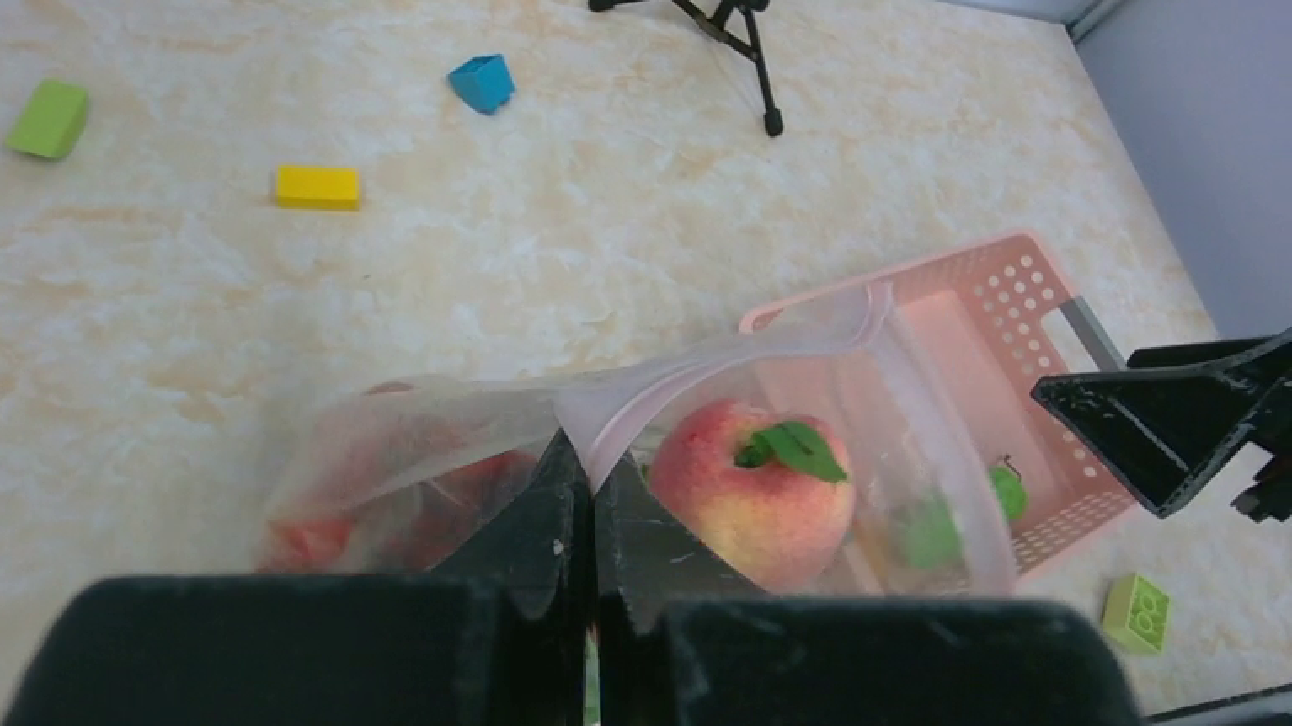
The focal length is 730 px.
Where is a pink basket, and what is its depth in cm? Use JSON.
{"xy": [977, 293], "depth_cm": 59.5}
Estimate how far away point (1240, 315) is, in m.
0.732
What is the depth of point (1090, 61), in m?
0.877
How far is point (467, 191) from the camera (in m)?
0.515
